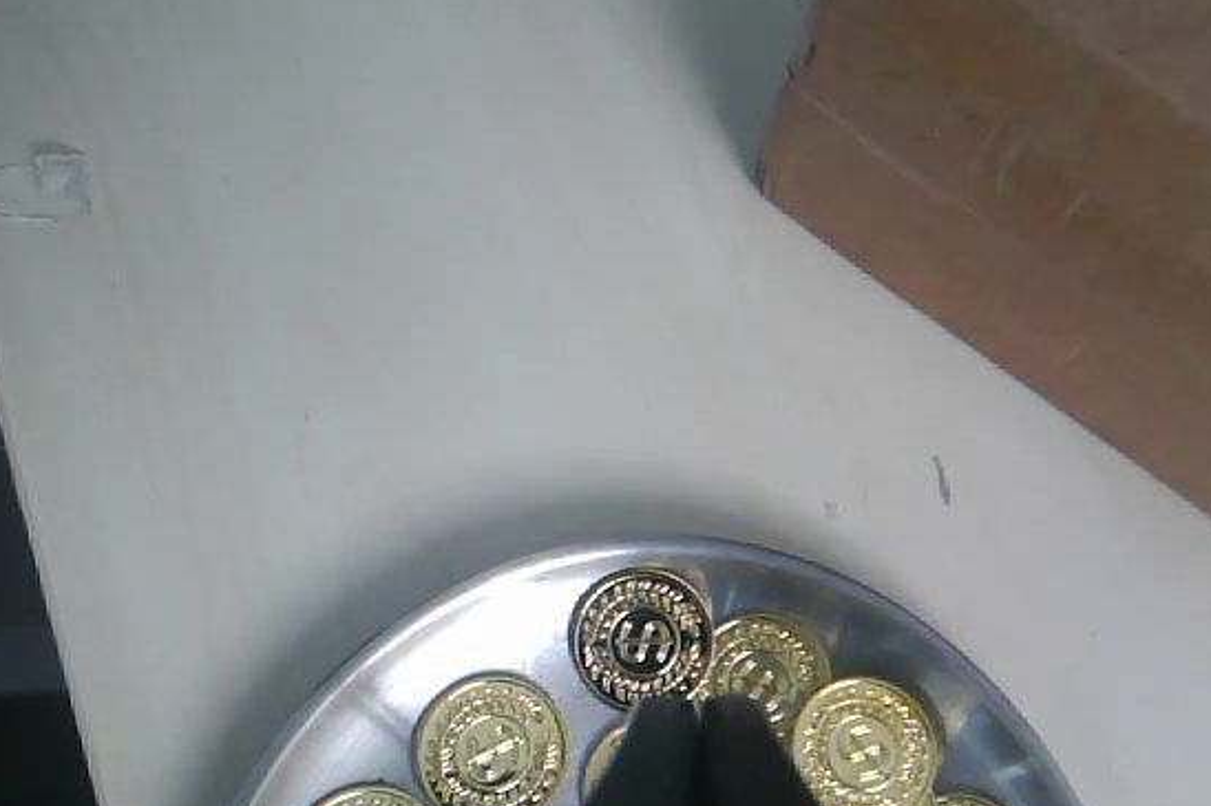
<question>Should a centred tool travel towards or away from the left side of the frame to grab the box at pixel (x=1132, y=186)? Format: JSON</question>
<answer>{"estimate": "away from"}</answer>
<question>Would the box at pixel (x=1132, y=186) appear on the left or right if this photo were shown mirrored? Format: JSON</question>
<answer>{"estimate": "left"}</answer>
